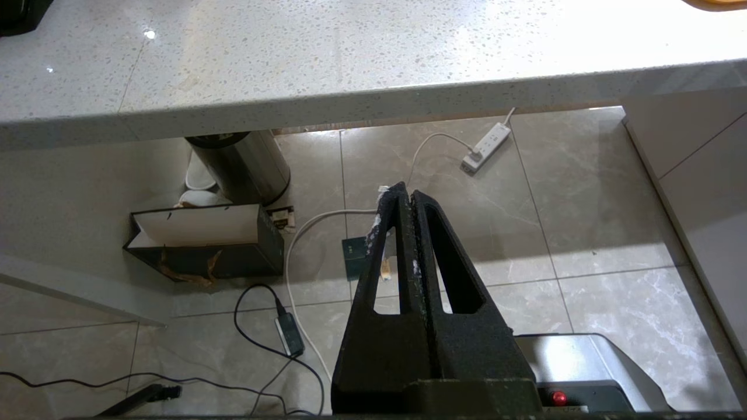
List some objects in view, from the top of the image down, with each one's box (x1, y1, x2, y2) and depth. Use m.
white power strip: [460, 123, 511, 174], 1.267 m
metal trash can: [185, 130, 290, 205], 1.073 m
black plastic object: [276, 312, 305, 357], 1.026 m

